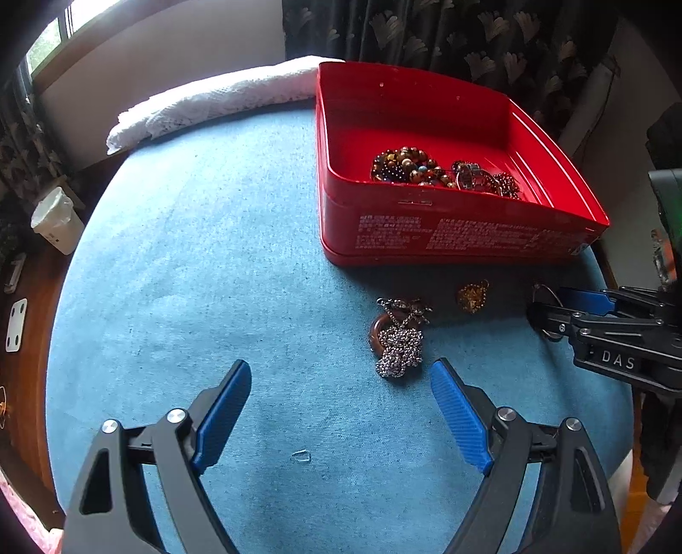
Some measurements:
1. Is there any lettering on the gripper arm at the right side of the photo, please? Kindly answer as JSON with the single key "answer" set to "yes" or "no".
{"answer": "yes"}
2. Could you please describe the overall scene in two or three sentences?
A table covered in blue fabric holds an open container with beaded and metallic jewelry inside, and a few more pieces of jewelry lie on the fabric in front of it. Gripper jaws with blue pads reach in from the bottom, and another gripper is visible at the right. Dark patterned curtains, a pale wall and part of a window can be seen in the background.
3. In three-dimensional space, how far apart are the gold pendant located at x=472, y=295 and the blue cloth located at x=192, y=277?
183 millimetres
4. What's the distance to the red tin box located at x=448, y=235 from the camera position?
138 millimetres
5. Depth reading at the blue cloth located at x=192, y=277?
153 millimetres
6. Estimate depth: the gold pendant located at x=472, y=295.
153 millimetres
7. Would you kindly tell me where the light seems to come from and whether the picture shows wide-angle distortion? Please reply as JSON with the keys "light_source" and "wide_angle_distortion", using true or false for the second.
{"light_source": "daylight from a window at the upper left", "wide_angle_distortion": true}
